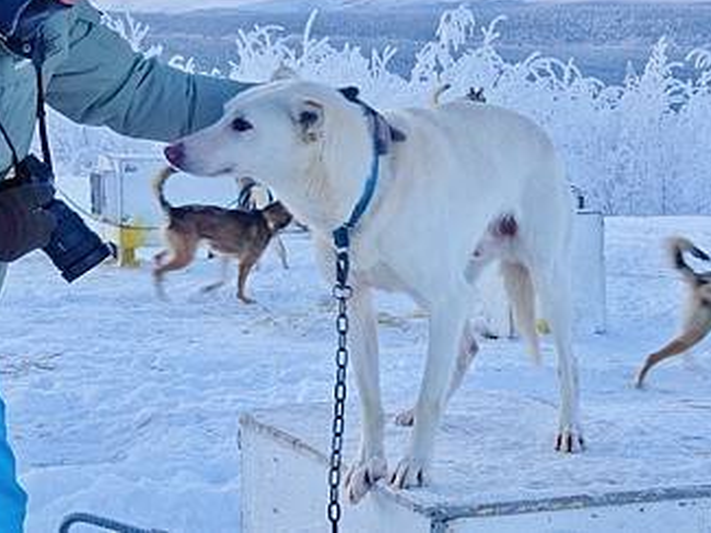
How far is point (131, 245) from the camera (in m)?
13.92
